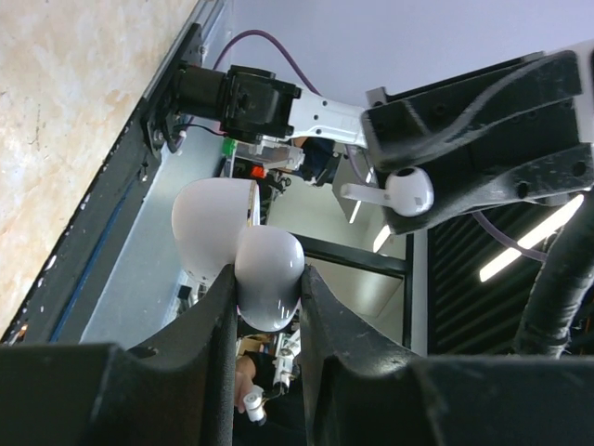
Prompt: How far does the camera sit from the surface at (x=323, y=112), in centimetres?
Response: The camera is 51.1 cm from the surface at (x=323, y=112).

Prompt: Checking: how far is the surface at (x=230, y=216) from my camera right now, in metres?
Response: The camera is 0.134 m from the surface at (x=230, y=216).

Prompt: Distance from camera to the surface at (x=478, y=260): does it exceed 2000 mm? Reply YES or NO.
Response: YES

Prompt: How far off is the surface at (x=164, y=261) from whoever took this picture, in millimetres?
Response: Roughly 674 mm from the viewpoint.

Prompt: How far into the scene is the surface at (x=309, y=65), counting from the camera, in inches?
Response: Around 32.2 in.

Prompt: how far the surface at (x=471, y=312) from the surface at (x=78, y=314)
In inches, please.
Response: roughly 152.4 in

